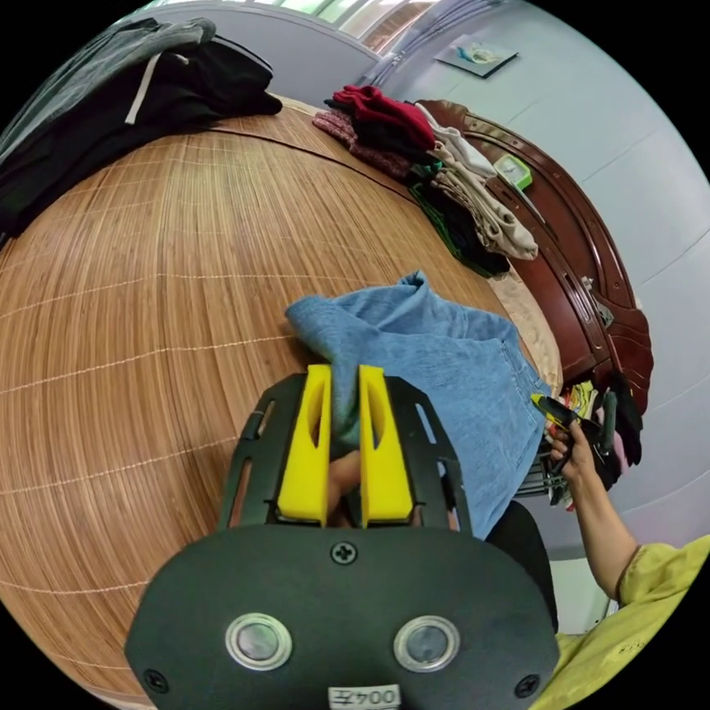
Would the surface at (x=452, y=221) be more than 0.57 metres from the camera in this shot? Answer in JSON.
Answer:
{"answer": true}
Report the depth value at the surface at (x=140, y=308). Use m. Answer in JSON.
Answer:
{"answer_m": 0.188}
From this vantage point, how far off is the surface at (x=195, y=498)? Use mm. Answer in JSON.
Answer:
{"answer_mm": 149}
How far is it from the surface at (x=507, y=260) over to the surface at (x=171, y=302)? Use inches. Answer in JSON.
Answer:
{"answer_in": 57.9}
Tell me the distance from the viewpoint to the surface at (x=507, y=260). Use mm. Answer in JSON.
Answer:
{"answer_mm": 1106}
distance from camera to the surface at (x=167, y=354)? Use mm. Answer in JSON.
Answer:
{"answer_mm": 191}
